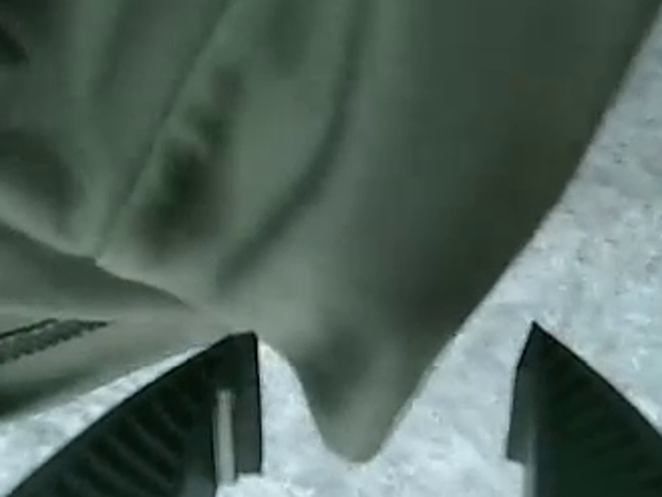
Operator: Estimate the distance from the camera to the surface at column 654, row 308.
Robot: 169 mm
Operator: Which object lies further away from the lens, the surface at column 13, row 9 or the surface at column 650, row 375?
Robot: The surface at column 650, row 375
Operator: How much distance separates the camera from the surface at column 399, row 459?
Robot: 184 mm
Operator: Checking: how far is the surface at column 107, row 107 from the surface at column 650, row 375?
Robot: 111 mm
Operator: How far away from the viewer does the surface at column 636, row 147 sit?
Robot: 157 mm
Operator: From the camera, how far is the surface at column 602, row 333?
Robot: 171 mm
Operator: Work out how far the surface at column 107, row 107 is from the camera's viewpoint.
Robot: 152 mm
